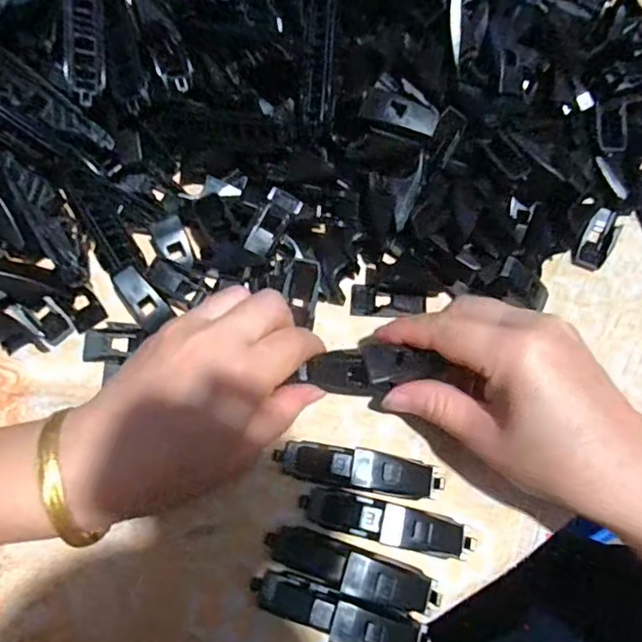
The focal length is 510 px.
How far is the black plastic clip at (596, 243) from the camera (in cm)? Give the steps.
Opposite edges: (613, 211), (582, 268)
True span ≈ 3.9 cm
Apparent span = sqrt((613 - 582)^2 + (268 - 211)^2) = 65 px
Depth = focal length * true span / apparent span = 510 * 3.9 / 65 = 30.6 cm
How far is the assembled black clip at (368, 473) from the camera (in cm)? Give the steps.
Opposite edges: (272, 457), (444, 484)
True span ≈ 8.6 cm
Apparent span = sqrt((444 - 272)^2 + (484 - 457)^2) = 174 px
Depth = focal length * true span / apparent span = 510 * 8.6 / 174 = 25.2 cm
